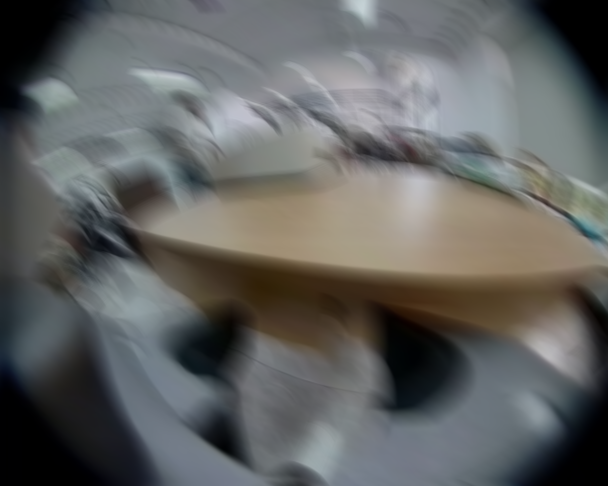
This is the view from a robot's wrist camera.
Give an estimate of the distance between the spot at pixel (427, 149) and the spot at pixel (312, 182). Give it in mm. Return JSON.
{"answer_mm": 4355}
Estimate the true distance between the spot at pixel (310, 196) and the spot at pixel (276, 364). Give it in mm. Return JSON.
{"answer_mm": 484}
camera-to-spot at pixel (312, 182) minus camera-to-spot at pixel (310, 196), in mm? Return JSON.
{"answer_mm": 63}
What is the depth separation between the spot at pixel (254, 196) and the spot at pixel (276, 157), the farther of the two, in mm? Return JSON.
{"answer_mm": 32}
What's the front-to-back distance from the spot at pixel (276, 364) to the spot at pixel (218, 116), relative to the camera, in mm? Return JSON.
{"answer_mm": 2512}
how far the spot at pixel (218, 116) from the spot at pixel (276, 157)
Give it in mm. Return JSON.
{"answer_mm": 4843}
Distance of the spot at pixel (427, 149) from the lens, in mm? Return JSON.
{"answer_mm": 2587}
